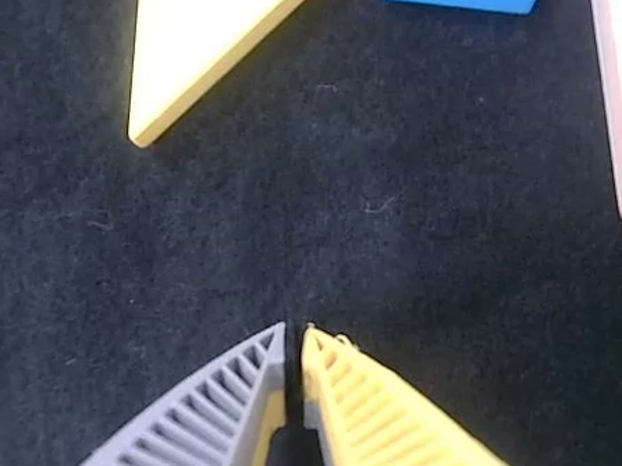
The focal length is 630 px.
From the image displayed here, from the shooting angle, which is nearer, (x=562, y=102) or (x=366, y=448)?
(x=366, y=448)

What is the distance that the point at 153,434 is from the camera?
0.307 ft

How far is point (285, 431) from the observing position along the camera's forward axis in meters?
0.13

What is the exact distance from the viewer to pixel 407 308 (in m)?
0.13

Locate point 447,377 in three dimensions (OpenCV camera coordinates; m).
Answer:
(0.028, 0.030, 0.131)

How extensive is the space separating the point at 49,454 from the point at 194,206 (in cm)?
6.3

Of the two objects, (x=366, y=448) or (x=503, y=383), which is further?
(x=503, y=383)

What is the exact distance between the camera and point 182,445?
93 mm

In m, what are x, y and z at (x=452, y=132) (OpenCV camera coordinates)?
(0.031, -0.022, 0.137)

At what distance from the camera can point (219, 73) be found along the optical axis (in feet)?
0.47

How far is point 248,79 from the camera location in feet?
0.47

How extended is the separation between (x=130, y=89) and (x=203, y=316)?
0.06 metres

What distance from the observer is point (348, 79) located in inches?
5.58

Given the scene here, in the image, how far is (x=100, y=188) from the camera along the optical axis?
0.15 meters

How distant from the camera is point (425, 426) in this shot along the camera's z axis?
0.10 metres

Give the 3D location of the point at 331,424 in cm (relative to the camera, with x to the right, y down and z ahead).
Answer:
(0.3, 3.1, 10.1)

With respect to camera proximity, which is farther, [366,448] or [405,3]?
[405,3]

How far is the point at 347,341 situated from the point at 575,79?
7.4 cm

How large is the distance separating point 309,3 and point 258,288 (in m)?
0.07

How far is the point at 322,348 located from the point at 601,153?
0.07m
